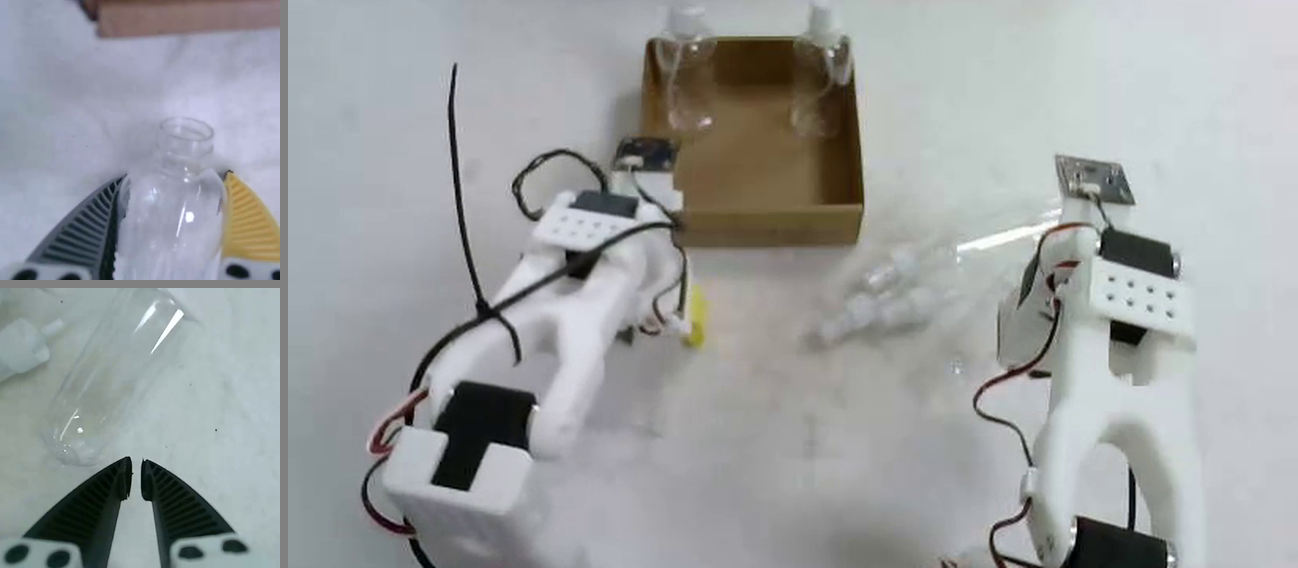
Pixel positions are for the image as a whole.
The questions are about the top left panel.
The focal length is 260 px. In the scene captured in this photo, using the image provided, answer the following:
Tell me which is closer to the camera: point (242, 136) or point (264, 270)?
point (264, 270)

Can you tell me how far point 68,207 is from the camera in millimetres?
138

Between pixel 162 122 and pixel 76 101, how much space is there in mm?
38

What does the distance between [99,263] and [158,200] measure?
0.156 ft

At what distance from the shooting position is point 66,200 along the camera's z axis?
13.7 cm

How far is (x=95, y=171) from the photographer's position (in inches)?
5.07

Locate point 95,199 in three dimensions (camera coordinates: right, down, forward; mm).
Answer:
(-20, 27, 120)

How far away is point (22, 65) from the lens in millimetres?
111

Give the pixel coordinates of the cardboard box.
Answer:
(205, 18)

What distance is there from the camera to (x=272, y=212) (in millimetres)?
133

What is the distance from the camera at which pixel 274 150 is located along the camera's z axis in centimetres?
11.9

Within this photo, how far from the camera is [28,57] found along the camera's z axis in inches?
4.31

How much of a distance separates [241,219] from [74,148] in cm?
8.0

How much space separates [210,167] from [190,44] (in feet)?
0.19

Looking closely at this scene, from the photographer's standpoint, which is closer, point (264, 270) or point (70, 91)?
point (264, 270)

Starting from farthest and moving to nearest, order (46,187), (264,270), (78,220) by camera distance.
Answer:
(46,187) → (78,220) → (264,270)

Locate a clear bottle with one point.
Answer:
(173, 215)

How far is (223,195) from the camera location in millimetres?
122

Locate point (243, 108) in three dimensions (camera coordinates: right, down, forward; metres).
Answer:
(0.045, -0.014, 0.112)
